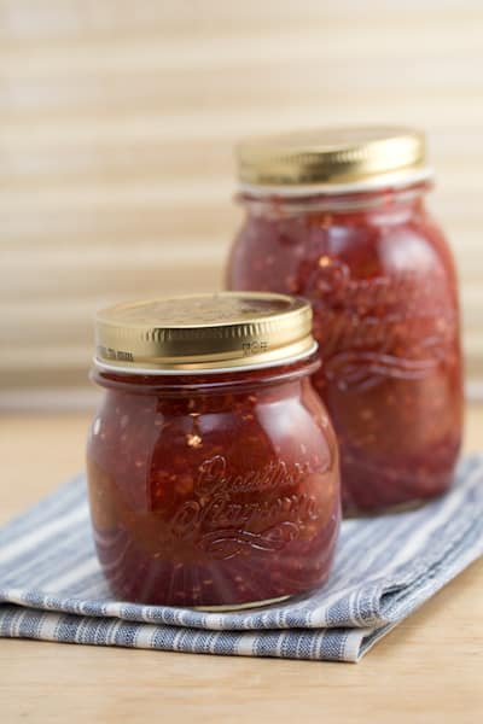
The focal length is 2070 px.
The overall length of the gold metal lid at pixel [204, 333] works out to 7.2 cm.
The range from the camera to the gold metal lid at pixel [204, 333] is 68.4 cm.
